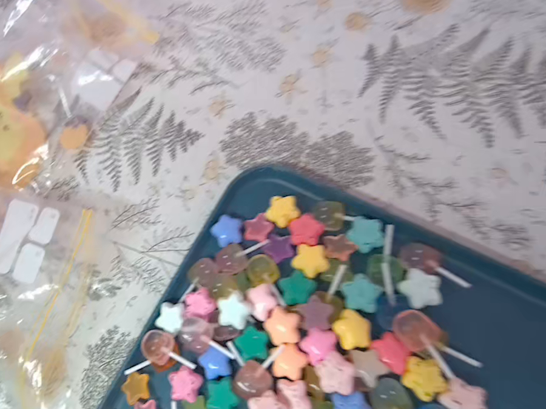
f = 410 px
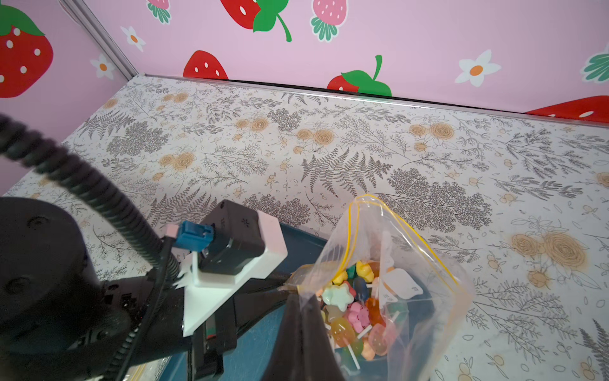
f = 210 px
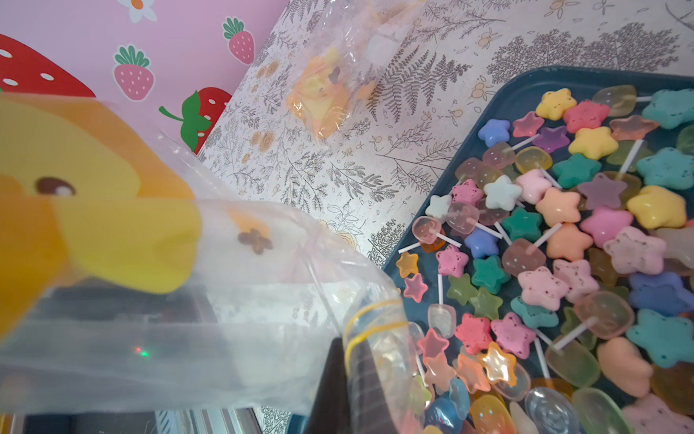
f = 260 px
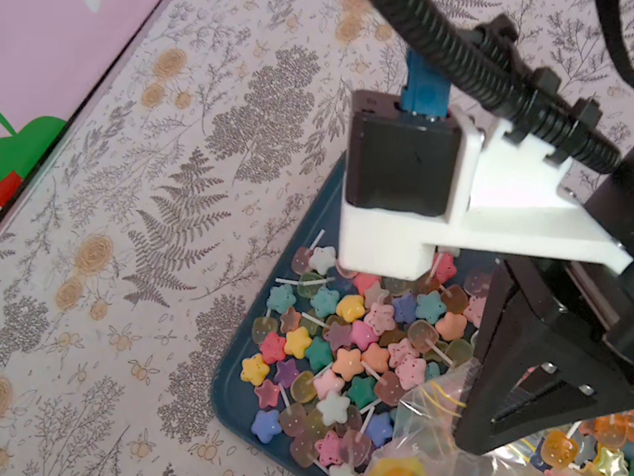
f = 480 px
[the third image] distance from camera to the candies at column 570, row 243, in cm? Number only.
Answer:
16.1
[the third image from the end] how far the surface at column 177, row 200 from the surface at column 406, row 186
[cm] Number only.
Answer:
40.1
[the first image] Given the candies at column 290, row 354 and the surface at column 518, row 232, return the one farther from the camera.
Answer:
surface at column 518, row 232
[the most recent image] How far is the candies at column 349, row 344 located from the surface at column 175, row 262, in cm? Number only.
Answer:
19.5
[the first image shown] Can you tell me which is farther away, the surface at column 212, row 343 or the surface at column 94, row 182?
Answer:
surface at column 94, row 182
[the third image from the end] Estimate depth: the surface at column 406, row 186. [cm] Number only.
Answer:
34.5
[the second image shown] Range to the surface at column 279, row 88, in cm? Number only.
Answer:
53.2
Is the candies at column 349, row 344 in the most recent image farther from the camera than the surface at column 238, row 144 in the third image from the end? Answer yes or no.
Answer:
No.
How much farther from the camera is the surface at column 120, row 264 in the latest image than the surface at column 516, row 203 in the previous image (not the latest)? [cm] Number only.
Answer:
31.6
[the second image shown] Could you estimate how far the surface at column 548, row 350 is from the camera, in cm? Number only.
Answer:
22.4
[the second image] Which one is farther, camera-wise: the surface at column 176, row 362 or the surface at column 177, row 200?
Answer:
surface at column 177, row 200
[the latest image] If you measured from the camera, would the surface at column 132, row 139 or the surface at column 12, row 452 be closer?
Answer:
surface at column 12, row 452
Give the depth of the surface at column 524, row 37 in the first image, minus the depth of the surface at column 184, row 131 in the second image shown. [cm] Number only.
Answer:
-11.3
